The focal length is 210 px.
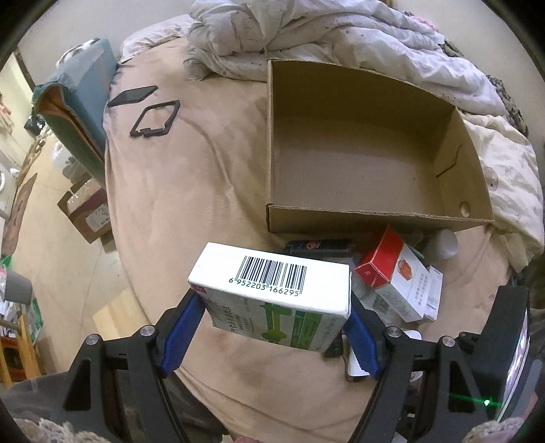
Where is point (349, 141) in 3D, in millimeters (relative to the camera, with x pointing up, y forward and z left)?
(135, 272, -114)

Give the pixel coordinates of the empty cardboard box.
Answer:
(375, 222)

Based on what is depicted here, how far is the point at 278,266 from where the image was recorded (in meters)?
0.101

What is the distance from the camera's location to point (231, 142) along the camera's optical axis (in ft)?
0.981

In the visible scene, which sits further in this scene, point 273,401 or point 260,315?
point 273,401

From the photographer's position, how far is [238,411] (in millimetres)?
163

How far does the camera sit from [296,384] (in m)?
0.174

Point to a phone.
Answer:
(133, 95)

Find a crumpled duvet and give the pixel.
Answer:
[341,41]

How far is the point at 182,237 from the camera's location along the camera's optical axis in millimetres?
251

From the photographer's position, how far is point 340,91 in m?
0.227

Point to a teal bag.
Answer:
[78, 92]

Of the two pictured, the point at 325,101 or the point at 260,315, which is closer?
the point at 260,315

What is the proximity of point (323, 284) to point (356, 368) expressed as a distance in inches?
5.50

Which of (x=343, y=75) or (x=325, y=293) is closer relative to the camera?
(x=325, y=293)

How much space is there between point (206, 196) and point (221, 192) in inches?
0.81

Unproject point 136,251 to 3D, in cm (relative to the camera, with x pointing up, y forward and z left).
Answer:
(-2.3, 25.0, 18.8)

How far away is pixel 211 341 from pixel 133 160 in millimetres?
337

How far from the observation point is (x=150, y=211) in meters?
0.271

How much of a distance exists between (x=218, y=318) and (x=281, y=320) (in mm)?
44

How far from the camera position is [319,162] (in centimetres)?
26.4
